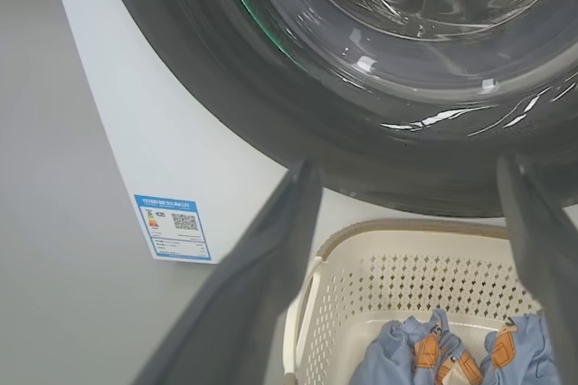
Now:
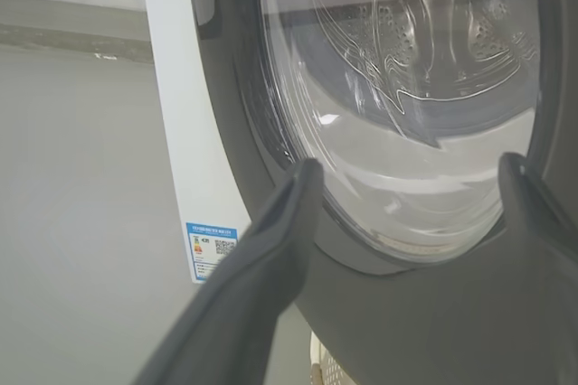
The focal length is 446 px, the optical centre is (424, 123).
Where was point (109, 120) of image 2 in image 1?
[60, 68]
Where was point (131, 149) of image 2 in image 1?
[85, 101]
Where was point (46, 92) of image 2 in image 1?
out of view
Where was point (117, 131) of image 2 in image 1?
[68, 81]
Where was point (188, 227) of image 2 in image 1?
[138, 199]
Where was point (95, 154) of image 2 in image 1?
[43, 109]
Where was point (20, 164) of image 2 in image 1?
out of view
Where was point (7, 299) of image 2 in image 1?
out of view
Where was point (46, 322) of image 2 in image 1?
out of view
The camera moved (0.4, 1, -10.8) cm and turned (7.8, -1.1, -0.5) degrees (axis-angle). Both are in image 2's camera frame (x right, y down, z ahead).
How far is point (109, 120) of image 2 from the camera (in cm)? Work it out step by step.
In image 1: (60, 68)
Lens distortion: too large to triangulate
Depth by eye ≈ 102.1 cm
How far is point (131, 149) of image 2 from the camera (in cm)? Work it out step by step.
In image 1: (85, 101)
Lens distortion: too large to triangulate
Depth by eye ≈ 93.8 cm
